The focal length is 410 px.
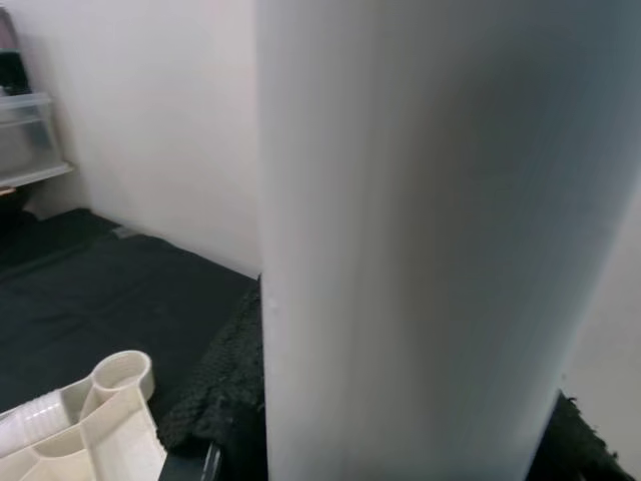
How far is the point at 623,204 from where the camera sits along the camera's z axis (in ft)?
0.17

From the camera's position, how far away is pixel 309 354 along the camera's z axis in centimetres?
5.9

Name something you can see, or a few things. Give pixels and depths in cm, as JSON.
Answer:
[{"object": "leg", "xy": [430, 241], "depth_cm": 4.9}]

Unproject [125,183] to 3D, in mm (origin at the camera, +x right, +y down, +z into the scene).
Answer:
(-369, -108, 760)

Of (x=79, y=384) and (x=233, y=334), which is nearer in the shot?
(x=233, y=334)

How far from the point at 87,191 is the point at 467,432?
92.3 centimetres

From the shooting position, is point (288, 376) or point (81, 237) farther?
point (81, 237)

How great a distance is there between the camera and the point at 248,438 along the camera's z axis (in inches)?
2.50

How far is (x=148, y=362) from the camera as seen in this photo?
0.44 metres

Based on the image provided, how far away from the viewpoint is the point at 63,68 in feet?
2.39

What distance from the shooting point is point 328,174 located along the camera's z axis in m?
0.05

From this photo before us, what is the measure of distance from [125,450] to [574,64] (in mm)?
437

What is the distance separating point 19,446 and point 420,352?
0.45 meters

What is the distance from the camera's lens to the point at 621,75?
0.04 m

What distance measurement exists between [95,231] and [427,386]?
0.92 m

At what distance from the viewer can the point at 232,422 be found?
62 millimetres

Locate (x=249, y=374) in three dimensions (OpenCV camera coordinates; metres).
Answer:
(-0.012, 0.022, 0.067)
